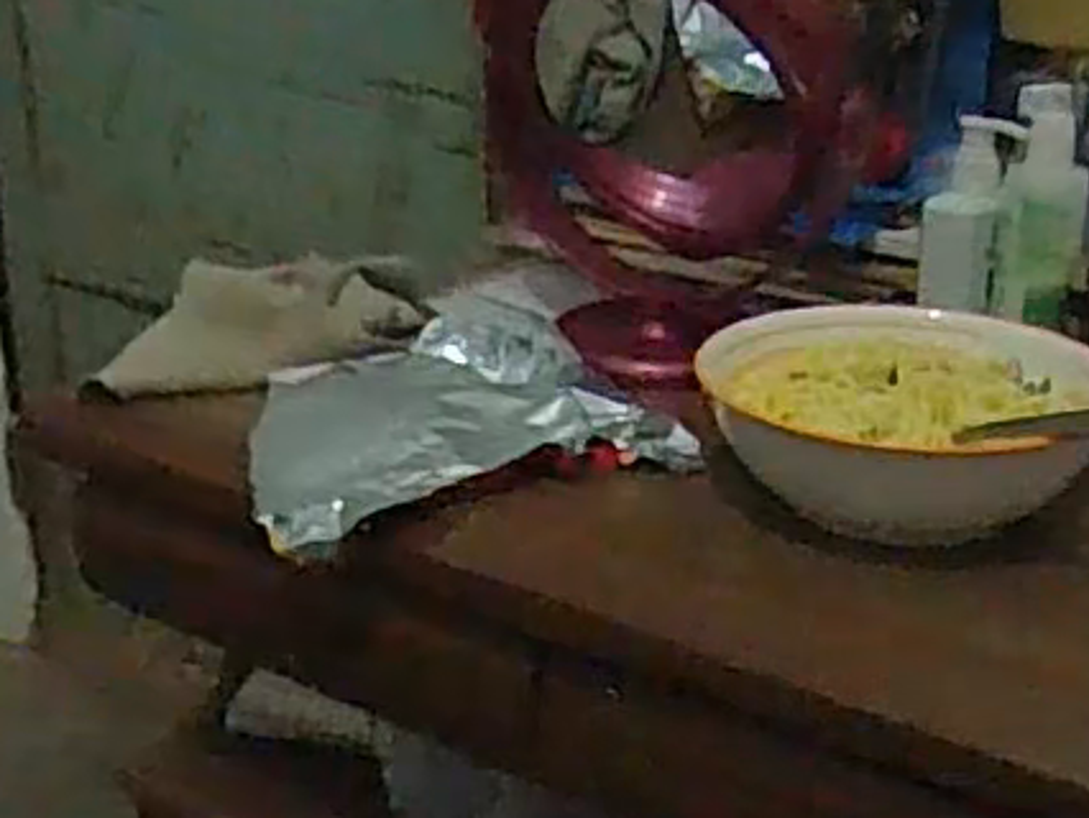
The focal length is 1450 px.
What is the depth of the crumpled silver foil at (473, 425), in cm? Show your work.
Opposite edges: (253, 520), (673, 419)
Actual span ≈ 20.5 cm
Apparent span = sqrt((673 - 253)^2 + (520 - 419)^2) = 432 px
Distance from the camera = focal length * actual span / apparent span = 1450 * 20.5 / 432 = 68.8 cm
